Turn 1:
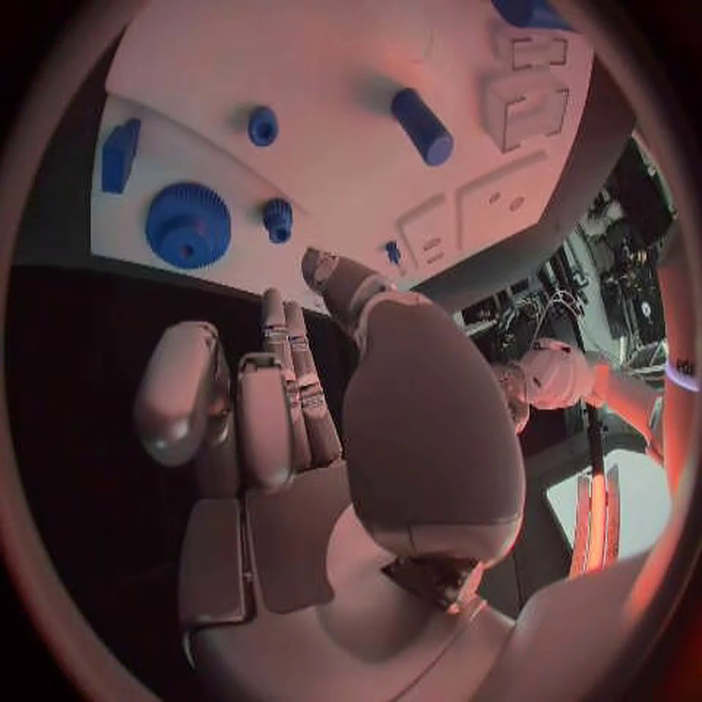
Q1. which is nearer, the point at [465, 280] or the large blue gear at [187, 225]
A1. The large blue gear at [187, 225]

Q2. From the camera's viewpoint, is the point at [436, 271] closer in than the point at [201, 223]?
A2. Nope

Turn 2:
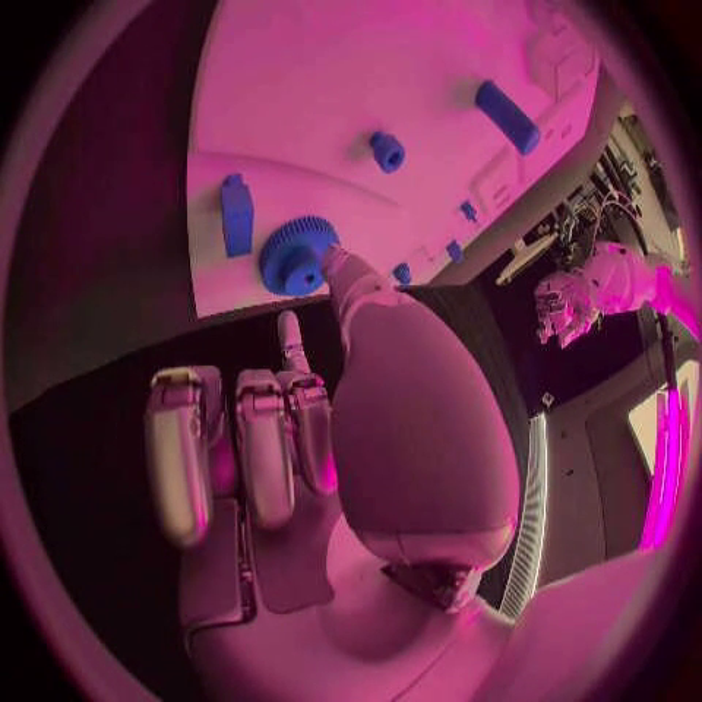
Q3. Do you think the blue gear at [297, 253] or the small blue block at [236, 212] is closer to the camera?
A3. The small blue block

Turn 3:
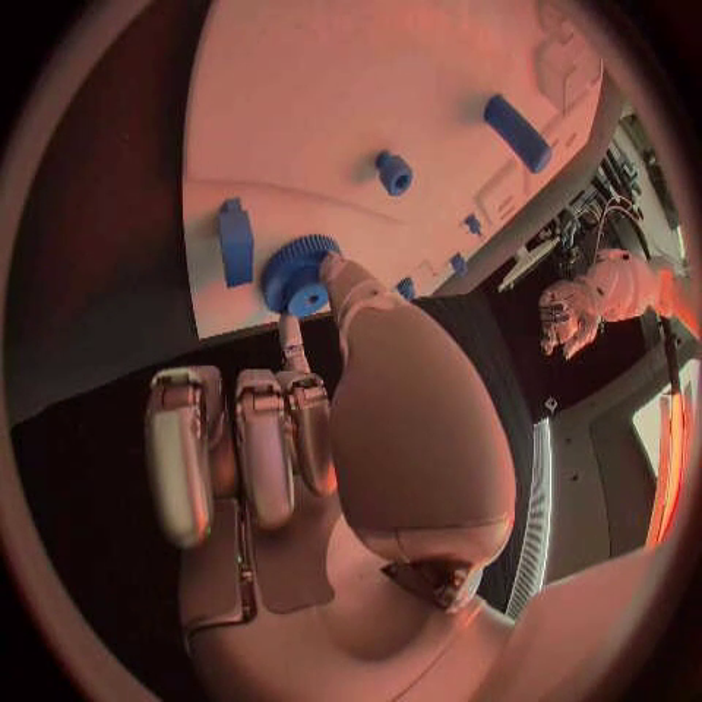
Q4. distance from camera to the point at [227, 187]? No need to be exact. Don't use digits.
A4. Six centimetres

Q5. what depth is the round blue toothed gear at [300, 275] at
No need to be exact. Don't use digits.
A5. Twelve centimetres

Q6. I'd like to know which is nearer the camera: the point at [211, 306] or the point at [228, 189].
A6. The point at [228, 189]

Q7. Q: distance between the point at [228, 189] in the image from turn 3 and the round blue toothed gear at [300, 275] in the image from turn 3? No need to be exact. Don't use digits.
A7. Six centimetres

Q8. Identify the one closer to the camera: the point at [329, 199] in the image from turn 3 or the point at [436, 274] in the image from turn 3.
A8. The point at [329, 199] in the image from turn 3

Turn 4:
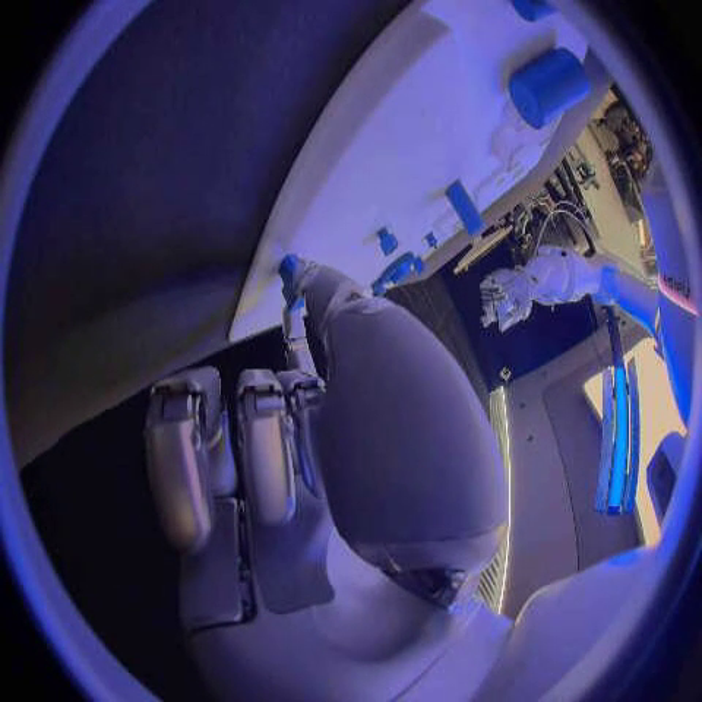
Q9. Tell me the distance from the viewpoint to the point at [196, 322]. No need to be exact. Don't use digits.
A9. Twelve centimetres

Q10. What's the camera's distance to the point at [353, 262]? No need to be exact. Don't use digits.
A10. Nineteen centimetres

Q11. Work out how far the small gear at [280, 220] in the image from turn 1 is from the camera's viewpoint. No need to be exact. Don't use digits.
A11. Twelve centimetres

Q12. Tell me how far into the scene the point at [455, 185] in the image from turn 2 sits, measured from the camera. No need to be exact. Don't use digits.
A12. Fourteen centimetres

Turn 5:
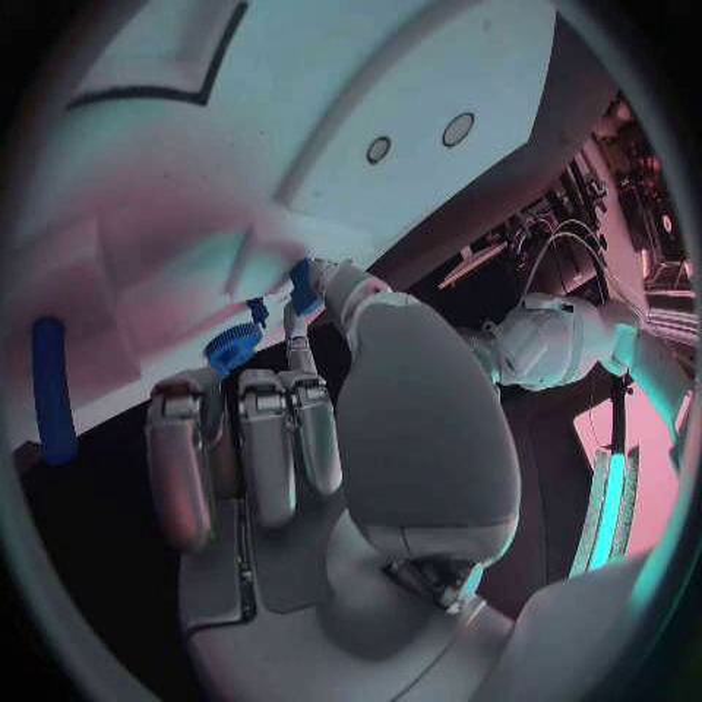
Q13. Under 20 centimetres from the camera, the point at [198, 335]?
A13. Yep

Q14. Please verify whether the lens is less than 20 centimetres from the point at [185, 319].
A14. Yep

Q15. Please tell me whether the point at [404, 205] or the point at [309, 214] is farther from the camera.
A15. The point at [404, 205]

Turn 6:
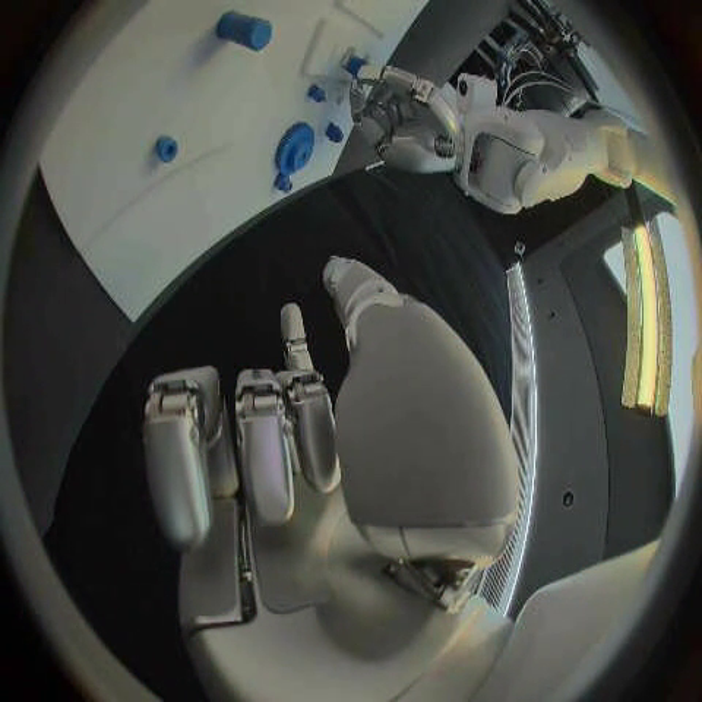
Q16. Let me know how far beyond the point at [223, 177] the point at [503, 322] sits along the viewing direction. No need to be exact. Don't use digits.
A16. One hundred twenty-five centimetres

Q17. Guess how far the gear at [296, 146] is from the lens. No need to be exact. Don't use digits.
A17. Nineteen centimetres

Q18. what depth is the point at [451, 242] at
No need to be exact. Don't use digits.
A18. One hundred thirty centimetres

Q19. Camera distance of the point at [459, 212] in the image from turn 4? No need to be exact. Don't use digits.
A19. Thirteen centimetres

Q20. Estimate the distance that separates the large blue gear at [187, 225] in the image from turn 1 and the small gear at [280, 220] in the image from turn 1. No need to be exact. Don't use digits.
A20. Six centimetres

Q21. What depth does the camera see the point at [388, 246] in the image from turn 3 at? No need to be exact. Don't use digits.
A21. Sixteen centimetres

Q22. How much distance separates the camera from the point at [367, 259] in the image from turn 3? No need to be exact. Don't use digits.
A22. Sixteen centimetres

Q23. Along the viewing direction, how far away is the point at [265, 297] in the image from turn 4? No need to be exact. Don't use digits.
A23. Fifteen centimetres

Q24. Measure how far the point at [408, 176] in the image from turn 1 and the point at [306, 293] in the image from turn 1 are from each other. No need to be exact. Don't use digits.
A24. Seventeen centimetres

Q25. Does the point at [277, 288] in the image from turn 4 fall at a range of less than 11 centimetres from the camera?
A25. Nope

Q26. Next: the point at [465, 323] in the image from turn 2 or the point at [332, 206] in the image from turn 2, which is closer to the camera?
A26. The point at [332, 206] in the image from turn 2

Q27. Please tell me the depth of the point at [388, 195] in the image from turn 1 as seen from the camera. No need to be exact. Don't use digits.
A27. Fourteen centimetres

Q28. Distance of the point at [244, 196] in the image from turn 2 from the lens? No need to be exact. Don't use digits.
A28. Seven centimetres

